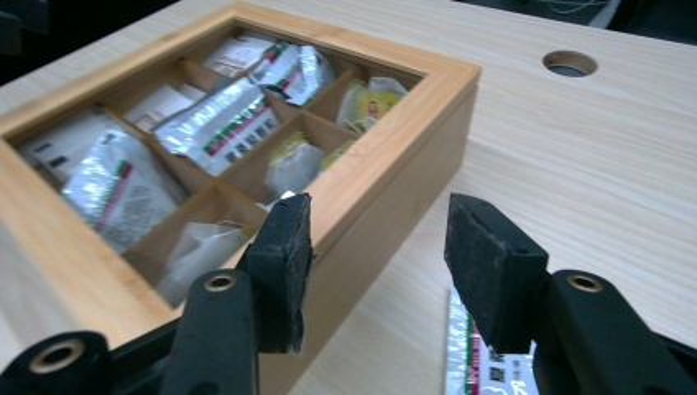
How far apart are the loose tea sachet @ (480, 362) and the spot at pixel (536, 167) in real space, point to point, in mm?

160 millimeters

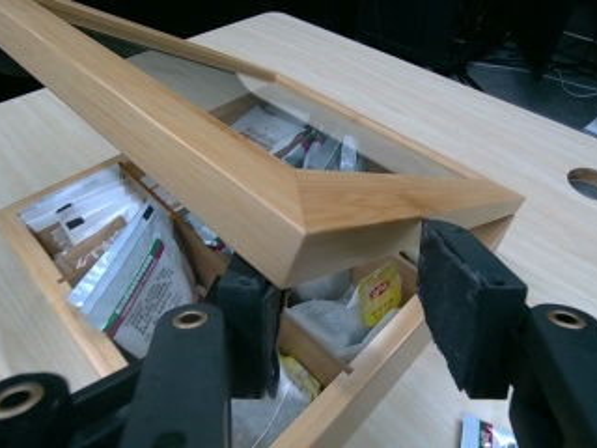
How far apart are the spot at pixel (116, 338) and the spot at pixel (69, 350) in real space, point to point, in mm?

99 millimeters

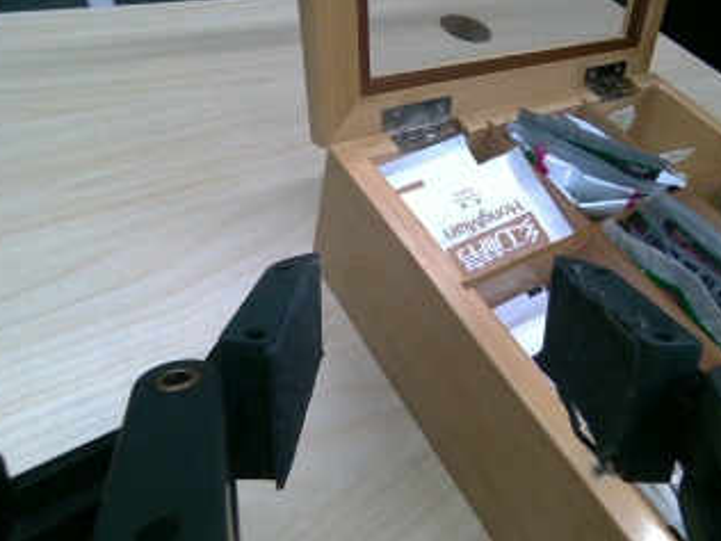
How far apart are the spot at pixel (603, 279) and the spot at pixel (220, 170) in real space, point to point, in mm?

238 millimeters

